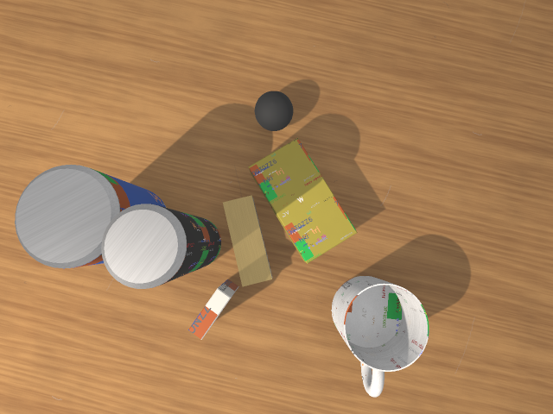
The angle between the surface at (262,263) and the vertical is 89°.
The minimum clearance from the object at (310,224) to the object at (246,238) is 1.1 centimetres.
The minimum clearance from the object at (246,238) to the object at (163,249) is 1.2 centimetres.
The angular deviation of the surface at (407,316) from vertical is 1°.
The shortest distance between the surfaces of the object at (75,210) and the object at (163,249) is 0.5 centimetres.
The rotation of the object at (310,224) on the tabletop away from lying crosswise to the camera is 59°.
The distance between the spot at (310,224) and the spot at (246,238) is 6.5 centimetres.
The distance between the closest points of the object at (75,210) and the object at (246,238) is 6.0 centimetres.
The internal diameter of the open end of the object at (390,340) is 6.9 centimetres.
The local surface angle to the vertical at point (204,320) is 90°.
